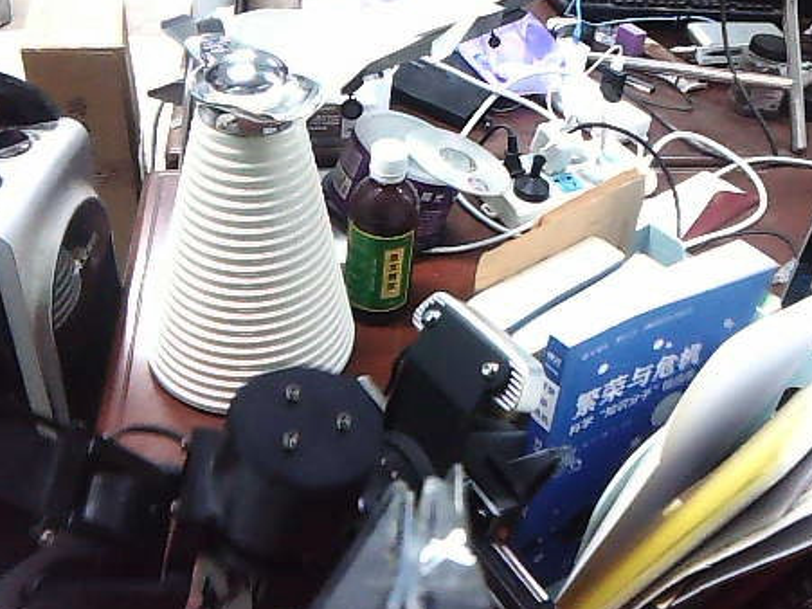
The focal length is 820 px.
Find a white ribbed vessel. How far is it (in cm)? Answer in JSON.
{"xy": [256, 305], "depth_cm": 61.5}
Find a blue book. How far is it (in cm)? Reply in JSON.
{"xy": [632, 336], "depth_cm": 45.6}
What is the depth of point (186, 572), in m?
0.32
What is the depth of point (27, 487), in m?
0.31
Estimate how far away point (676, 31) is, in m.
1.28
